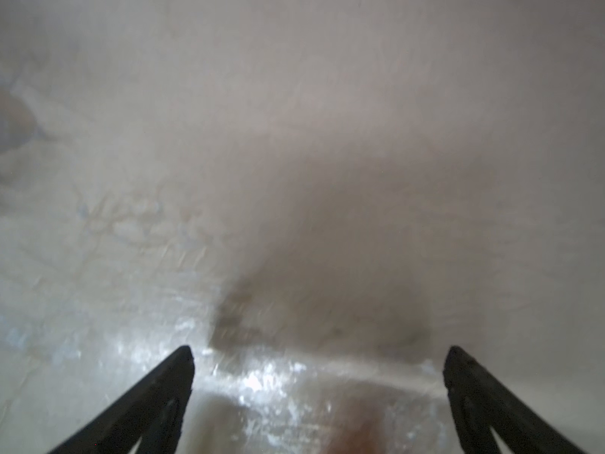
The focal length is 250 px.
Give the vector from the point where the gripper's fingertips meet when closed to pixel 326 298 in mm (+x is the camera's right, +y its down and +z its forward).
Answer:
(4, -22, 10)

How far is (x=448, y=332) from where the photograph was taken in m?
0.10

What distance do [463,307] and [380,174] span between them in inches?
2.42

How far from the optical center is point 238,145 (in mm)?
102

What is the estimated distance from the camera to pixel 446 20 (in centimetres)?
9.2

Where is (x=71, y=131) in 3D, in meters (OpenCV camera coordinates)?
(-0.089, -0.035, 0.106)

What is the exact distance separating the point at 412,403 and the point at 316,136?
11.1cm

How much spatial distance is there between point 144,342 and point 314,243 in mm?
80

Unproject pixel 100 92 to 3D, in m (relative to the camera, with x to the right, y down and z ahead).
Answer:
(-0.077, -0.049, 0.104)

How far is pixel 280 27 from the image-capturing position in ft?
0.32

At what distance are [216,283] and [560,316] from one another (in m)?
0.14

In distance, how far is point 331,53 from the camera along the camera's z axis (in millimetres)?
96

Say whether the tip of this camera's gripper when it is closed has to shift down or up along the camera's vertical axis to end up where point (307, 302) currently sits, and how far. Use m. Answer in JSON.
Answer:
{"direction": "up", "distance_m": 0.020}

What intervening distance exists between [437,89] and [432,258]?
6.2cm

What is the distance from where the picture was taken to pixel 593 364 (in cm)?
9.9

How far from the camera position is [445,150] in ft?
0.32

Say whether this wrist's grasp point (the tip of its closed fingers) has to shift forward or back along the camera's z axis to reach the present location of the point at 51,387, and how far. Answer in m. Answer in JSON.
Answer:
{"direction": "forward", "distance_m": 0.021}

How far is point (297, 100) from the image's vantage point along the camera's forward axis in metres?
0.10

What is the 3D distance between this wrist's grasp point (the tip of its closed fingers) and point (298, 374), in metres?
0.02

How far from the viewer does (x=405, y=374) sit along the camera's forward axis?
0.10 metres

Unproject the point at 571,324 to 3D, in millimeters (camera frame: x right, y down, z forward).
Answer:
(112, 38, 99)

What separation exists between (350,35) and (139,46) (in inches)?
3.17
